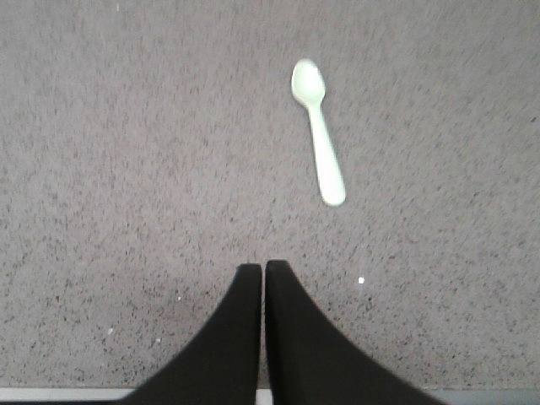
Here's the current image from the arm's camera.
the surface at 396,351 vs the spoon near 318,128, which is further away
The spoon near 318,128
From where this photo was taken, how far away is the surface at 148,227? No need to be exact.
35 cm
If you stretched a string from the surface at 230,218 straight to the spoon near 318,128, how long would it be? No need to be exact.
12 cm
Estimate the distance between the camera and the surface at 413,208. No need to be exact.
37 cm
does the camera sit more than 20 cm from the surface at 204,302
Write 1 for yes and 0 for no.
1
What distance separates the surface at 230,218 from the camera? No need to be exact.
35 cm
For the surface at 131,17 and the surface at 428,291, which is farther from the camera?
The surface at 131,17
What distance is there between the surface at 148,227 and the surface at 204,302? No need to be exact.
8 cm
